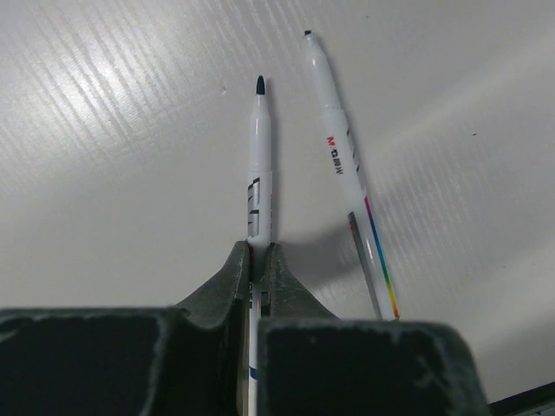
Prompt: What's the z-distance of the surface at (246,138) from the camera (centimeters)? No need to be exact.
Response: 14 centimeters.

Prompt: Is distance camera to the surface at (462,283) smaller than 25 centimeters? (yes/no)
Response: Yes.

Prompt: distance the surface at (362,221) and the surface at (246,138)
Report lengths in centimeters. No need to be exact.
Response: 6 centimeters.

